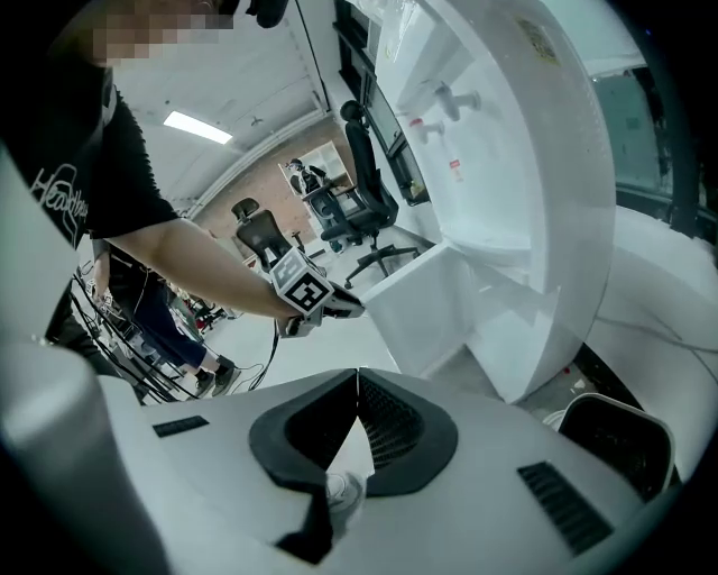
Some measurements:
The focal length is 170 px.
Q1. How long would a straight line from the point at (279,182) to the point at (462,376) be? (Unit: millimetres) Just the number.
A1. 4138

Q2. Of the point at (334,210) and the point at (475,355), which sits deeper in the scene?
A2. point at (334,210)

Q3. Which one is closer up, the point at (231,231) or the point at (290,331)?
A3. point at (290,331)

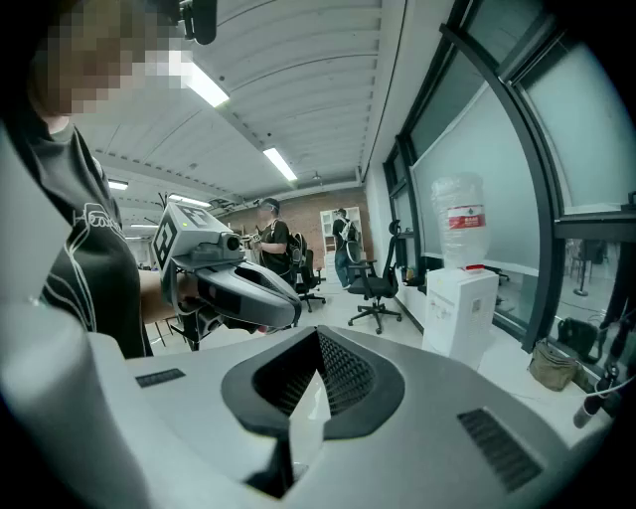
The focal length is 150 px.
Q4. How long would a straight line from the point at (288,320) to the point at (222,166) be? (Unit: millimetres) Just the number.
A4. 3505

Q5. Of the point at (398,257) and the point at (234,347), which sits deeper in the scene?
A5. point at (398,257)

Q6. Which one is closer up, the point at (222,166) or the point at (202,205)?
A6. point at (222,166)

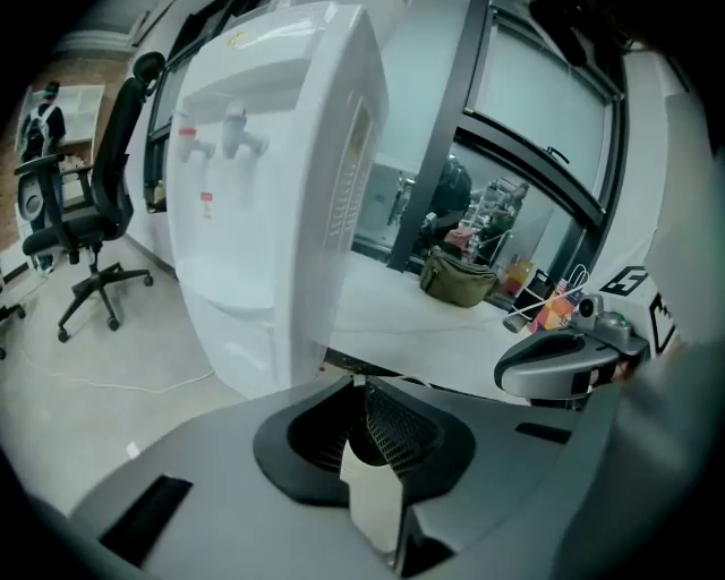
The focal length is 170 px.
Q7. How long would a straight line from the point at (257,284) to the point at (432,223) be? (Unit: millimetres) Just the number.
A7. 749

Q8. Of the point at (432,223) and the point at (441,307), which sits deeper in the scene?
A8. point at (432,223)

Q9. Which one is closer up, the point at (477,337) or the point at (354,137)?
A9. point at (354,137)

